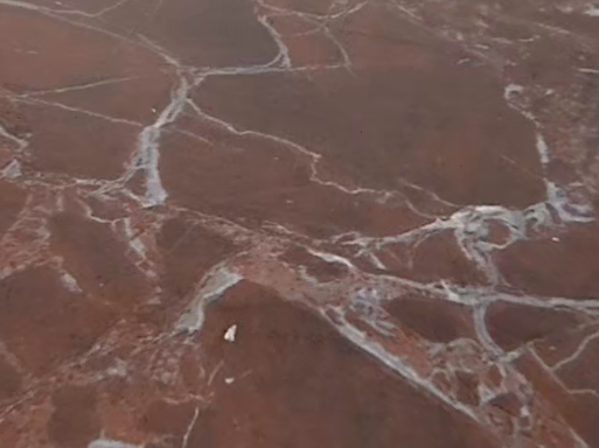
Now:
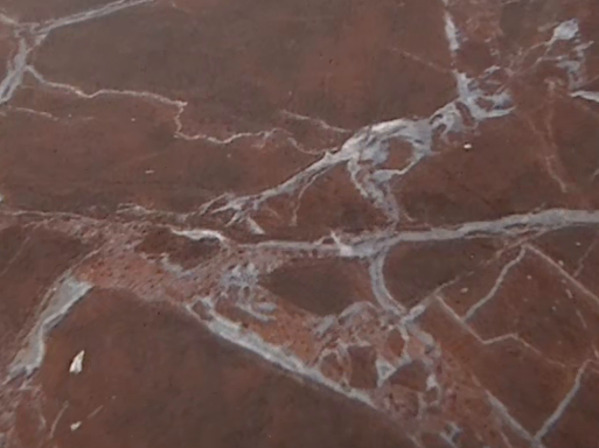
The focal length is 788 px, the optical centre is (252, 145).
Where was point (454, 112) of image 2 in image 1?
[544, 210]
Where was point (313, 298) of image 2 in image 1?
[426, 326]
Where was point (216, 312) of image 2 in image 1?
[346, 320]
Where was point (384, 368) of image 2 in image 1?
[485, 392]
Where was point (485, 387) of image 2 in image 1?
[569, 426]
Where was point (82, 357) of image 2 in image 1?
[235, 330]
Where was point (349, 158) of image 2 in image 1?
[456, 227]
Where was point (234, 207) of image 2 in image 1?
[360, 243]
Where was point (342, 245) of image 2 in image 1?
[450, 292]
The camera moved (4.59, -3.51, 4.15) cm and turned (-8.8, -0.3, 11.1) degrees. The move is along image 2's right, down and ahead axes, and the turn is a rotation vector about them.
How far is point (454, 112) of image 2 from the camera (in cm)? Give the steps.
In image 1: (544, 210)
Lens distortion: small
Corrected for the turn = (544, 210) rotated by (8.8, 0.3, -11.1) degrees = (545, 31)
Disparity in x = 545 - 454 = 91 px
Pixels from centre = 545 - 252 = 293 px
Depth = (focal length × move right - pixels from centre × move ahead) / disparity = (788 × 4.59 - 293 × 4.15) / 91 = (3616.92 - 1215.95) / 91 = 2400.97 / 91 = 26.4 cm
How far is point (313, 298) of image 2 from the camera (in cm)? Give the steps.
In image 1: (426, 326)
Lens distortion: small, but non-square pixels can throw off triangulation
Depth by eye ≈ 21.4 cm
